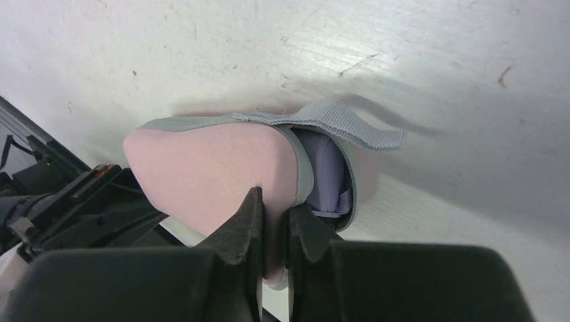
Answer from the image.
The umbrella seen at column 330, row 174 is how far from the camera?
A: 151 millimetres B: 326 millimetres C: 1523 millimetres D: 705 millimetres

A

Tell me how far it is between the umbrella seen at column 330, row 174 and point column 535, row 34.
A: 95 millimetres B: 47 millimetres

A

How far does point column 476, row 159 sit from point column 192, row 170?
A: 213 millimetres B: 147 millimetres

B

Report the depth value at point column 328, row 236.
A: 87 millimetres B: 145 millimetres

A

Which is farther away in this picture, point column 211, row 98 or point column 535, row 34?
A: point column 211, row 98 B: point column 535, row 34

A

